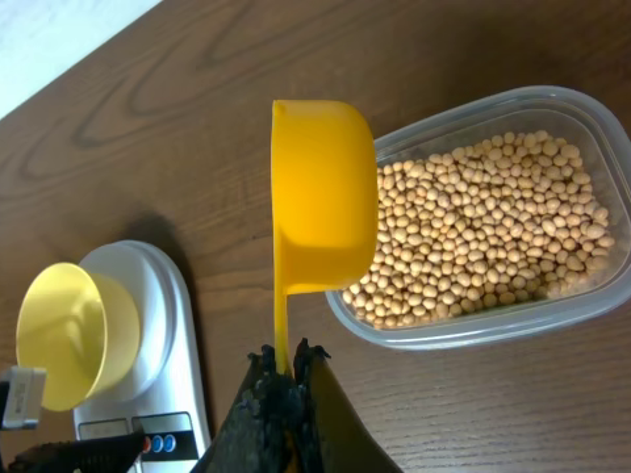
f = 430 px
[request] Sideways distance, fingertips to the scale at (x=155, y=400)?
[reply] Left: 10.4 centimetres
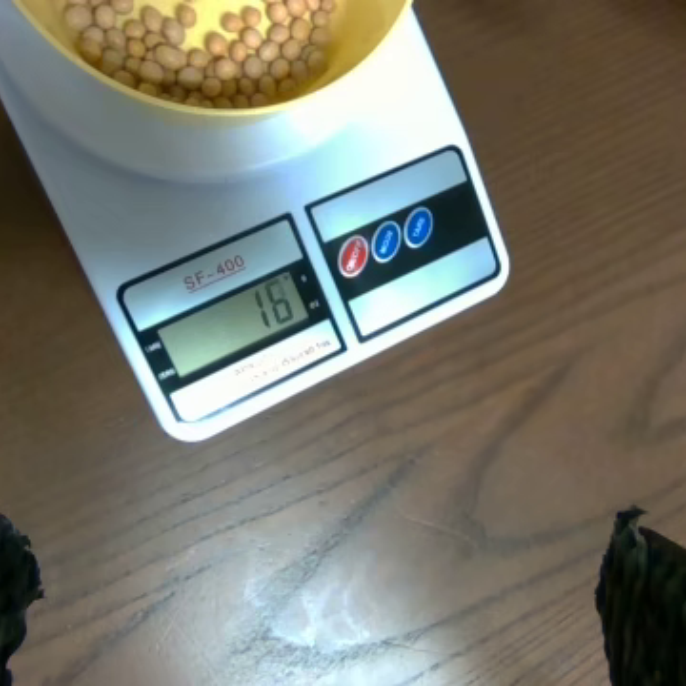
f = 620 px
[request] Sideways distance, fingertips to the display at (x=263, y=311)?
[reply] Left: 2.0 centimetres
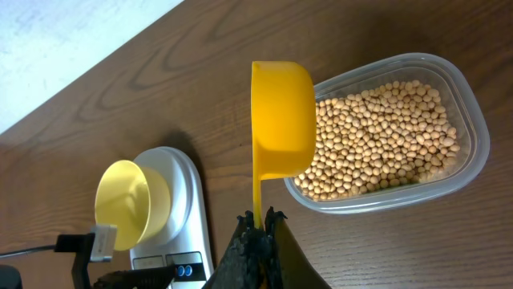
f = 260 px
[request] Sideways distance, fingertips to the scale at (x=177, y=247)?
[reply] Left: 10.9 centimetres
